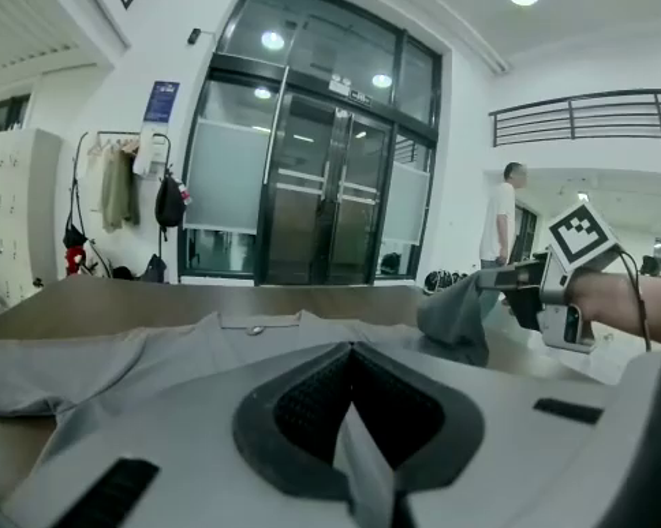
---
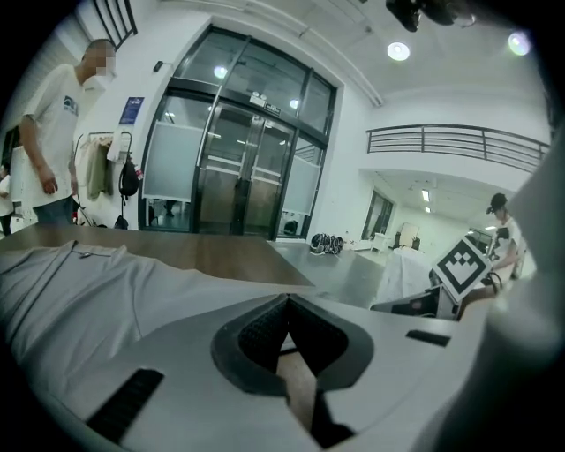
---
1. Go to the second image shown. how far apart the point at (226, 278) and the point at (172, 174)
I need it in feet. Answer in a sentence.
The real-world distance between the point at (226, 278) and the point at (172, 174) is approximately 7.9 feet.
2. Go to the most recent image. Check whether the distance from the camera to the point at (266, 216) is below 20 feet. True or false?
true
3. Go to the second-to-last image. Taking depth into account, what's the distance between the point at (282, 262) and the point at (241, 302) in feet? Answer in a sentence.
Taking depth into account, the point at (282, 262) and the point at (241, 302) are 7.0 feet apart.
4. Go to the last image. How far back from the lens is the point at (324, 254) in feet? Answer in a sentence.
Looking through the camera, the point at (324, 254) is about 9.3 feet away.
